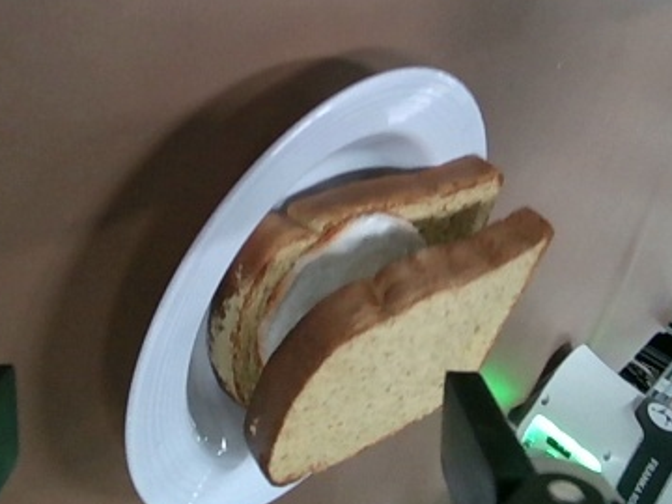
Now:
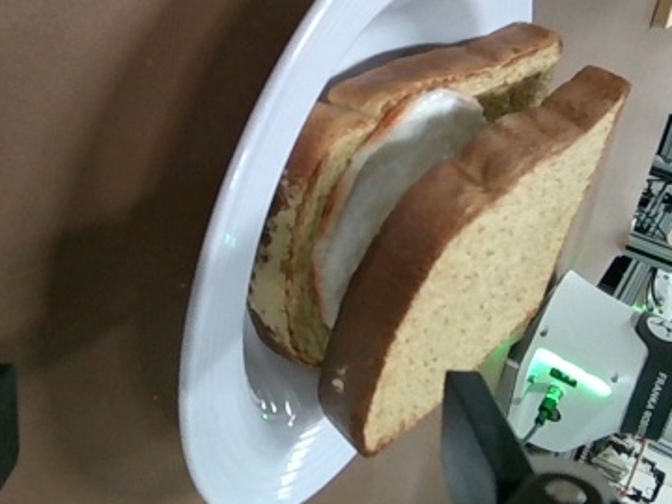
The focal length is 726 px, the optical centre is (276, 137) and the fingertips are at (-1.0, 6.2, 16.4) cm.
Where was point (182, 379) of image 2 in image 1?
[128, 412]
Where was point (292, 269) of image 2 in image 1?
[239, 339]
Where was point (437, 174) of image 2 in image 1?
[348, 291]
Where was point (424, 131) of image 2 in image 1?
[359, 246]
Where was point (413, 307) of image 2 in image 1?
[307, 387]
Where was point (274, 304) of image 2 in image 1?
[225, 363]
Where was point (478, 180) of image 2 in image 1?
[379, 300]
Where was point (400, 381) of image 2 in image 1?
[303, 436]
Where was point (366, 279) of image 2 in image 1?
[278, 360]
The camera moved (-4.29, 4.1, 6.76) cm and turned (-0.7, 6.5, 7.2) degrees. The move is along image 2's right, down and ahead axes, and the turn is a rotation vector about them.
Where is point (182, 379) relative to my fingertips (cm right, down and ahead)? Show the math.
Same point in image 1: (128, 412)
Lens distortion: small
Without the rotation = (128, 412) rotated by (0.7, -6.5, -7.2) degrees = (77, 431)
Shift in x = 77 - 182 = -105 px
Pixels from centre = 77 - 276 = -199 px
Depth = (focal length × move right - pixels from centre × move ahead) / shift = (726 × (-4.29) - (-199) × 6.76) / (-105) = (-3114.54 - (-1345.24)) / (-105) = -1769.3 / (-105) = 16.9 cm
Right of the camera = (x - centre x) × depth / focal length = (182 - 276) × 16.9 / 726 = -2.2 cm
Down from the camera = (y - centre y) × depth / focal length = (379 - 137) × 16.9 / 726 = 5.6 cm
Offset = (right, down, depth) - fingertips = (-2.2, 5.6, 16.9) - (-1.0, 6.2, 16.4) = (-1.2, -0.6, 0.5) cm
Is that point where the fingertips would close? yes
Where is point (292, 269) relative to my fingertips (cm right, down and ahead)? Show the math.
Same point in image 1: (239, 339)
Lens distortion: small
Without the rotation = (239, 339) rotated by (0.7, -6.5, -7.2) degrees = (181, 340)
Shift in x = 181 - 292 = -111 px
Pixels from centre = 181 - 276 = -95 px
Depth = (focal length × move right - pixels from centre × move ahead) / shift = (726 × (-4.29) - (-95) × 6.76) / (-111) = (-3114.54 - (-642.2)) / (-111) = -2472.34 / (-111) = 22.3 cm
Right of the camera = (x - centre x) × depth / focal length = (292 - 276) × 22.3 / 726 = 0.5 cm
Down from the camera = (y - centre y) × depth / focal length = (269 - 137) × 22.3 / 726 = 4.1 cm
Offset = (right, down, depth) - fingertips = (0.5, 4.1, 22.3) - (-1.0, 6.2, 16.4) = (1.5, -2.1, 5.9) cm
Is that point where the fingertips would close? no
